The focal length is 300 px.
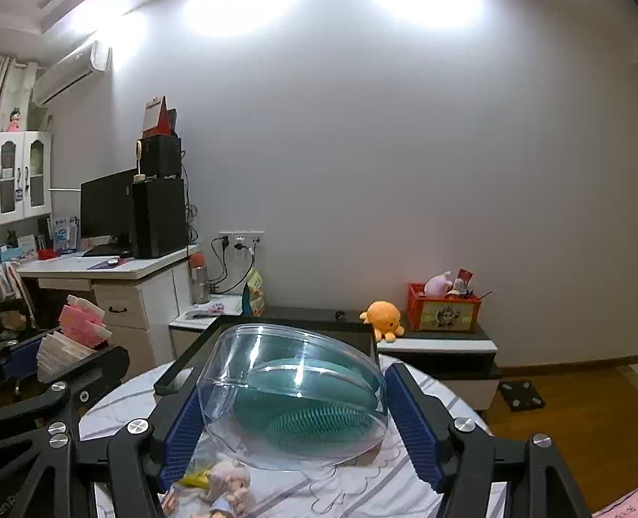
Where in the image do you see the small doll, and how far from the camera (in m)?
(223, 496), 0.184 m

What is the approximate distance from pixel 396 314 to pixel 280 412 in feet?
3.884

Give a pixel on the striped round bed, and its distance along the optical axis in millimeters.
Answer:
[353, 505], 208 millimeters

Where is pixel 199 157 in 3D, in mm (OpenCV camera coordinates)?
(-622, -558, 1426)

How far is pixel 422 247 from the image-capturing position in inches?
55.30

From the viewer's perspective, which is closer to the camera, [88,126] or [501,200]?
[501,200]

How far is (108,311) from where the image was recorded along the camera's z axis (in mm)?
1055

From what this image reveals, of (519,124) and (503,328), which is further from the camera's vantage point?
(503,328)

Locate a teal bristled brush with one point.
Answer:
(319, 421)

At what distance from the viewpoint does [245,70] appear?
1.299 m

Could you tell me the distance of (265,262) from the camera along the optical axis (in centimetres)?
150.9

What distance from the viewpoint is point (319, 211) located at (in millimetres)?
1424

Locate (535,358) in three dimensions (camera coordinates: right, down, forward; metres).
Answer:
(1.407, 0.580, 1.439)

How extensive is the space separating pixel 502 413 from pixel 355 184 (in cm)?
138.0

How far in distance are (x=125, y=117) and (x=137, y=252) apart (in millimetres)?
985

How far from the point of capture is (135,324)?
105.4cm

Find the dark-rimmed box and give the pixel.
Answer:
[190, 362]

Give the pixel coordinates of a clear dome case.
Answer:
(295, 390)

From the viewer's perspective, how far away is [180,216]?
1372mm

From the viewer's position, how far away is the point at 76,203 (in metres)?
1.598

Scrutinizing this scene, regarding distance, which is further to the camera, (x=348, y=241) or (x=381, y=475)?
(x=348, y=241)

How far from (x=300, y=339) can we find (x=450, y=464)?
0.062 metres
